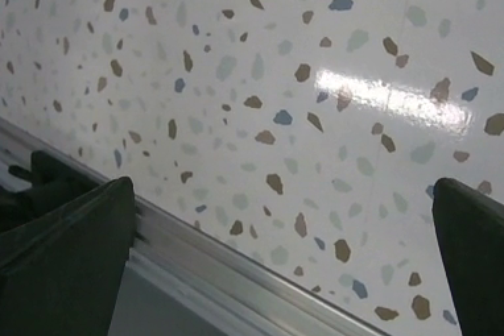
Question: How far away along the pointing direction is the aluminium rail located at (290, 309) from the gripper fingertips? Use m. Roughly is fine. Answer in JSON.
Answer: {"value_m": 0.08}

